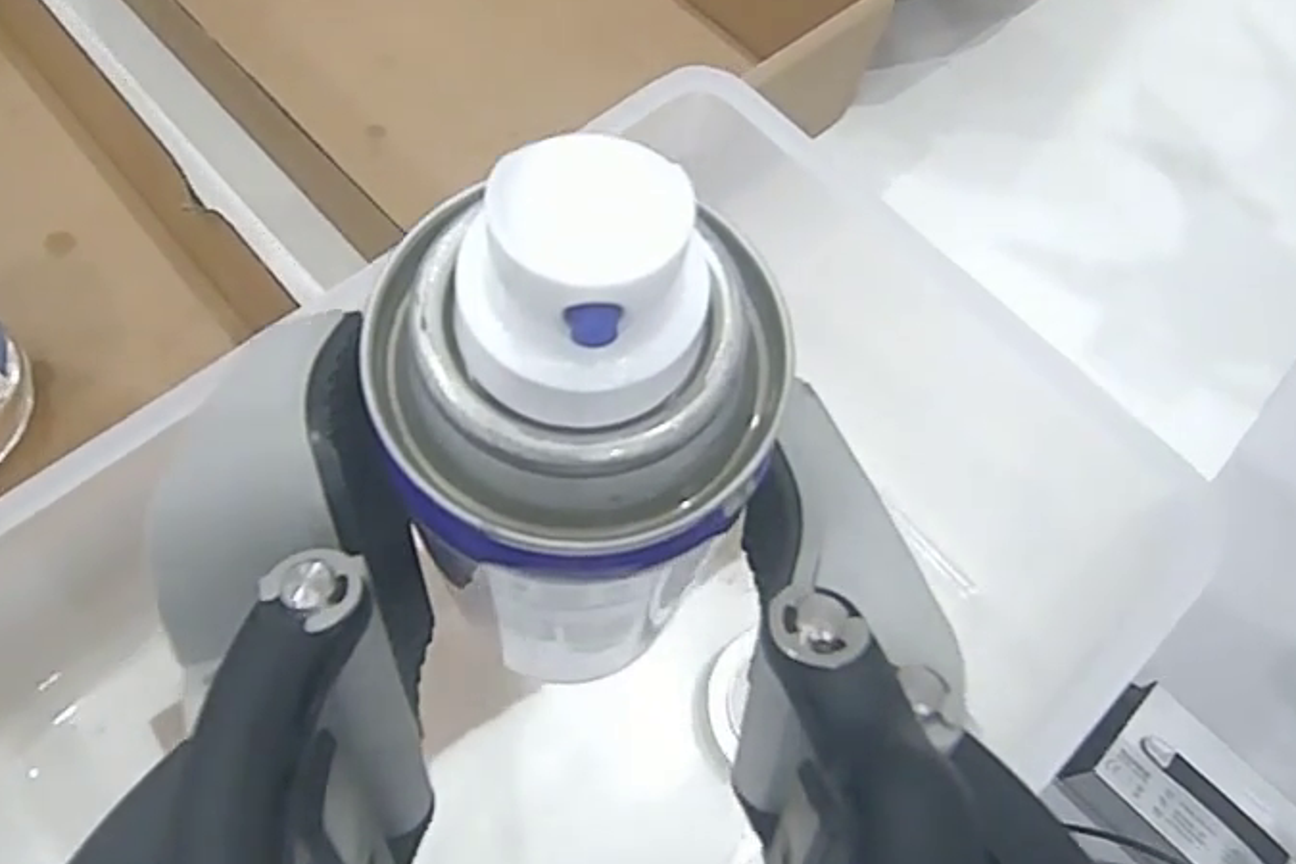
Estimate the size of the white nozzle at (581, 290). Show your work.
True span ≈ 2.8 cm
Edge pixels: (549, 422), (619, 139)
Span in pixels = sqrt((619 - 549)^2 + (422 - 139)^2) = 292 px
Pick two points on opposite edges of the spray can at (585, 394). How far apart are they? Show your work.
True span ≈ 5.0 cm
Edge pixels: (418, 525), (759, 260)
Span in pixels = sqrt((759 - 418)^2 + (525 - 260)^2) = 432 px
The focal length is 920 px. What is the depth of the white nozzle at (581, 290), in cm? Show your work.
Distance from the camera = focal length * true span / span in pixels = 920 * 2.8 / 292 = 8.8 cm
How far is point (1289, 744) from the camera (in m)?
1.033
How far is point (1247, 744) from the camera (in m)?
1.031
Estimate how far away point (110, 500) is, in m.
0.220
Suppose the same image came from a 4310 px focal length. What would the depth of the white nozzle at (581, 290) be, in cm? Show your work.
Distance from the camera = focal length * true span / span in pixels = 4310 * 2.8 / 292 = 41.3 cm
